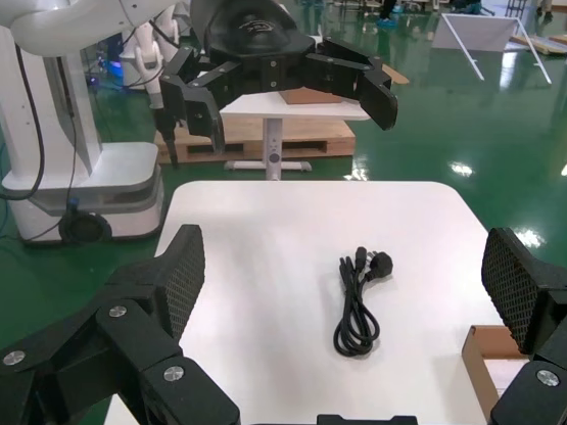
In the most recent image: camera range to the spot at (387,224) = 79.1 cm
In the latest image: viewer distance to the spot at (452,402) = 50.2 cm
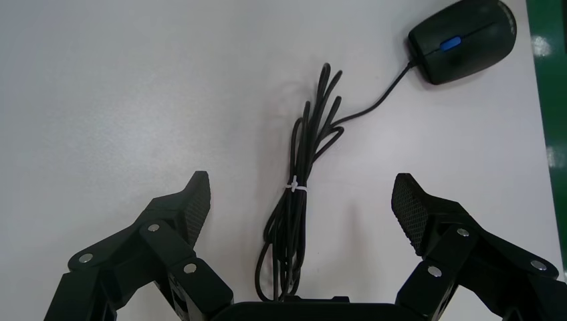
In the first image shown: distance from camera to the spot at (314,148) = 262.3 cm
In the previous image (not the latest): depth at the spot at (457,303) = 63.2 cm
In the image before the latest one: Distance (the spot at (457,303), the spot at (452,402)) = 16.6 cm
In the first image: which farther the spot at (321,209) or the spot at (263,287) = The spot at (321,209)
